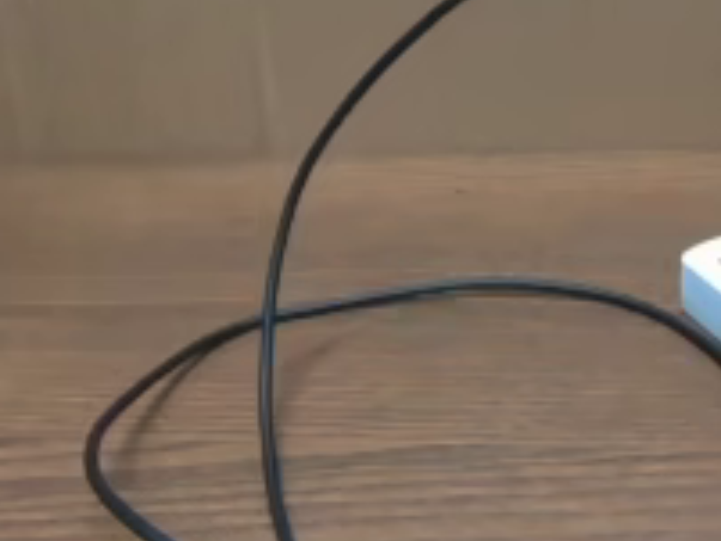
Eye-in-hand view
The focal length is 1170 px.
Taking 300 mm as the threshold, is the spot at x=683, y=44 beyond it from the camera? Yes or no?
Yes
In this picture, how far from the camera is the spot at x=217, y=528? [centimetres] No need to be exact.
39 cm
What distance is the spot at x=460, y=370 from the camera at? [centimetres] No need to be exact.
45 cm
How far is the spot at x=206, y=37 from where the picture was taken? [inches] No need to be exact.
25 in
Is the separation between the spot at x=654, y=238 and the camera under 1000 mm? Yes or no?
Yes
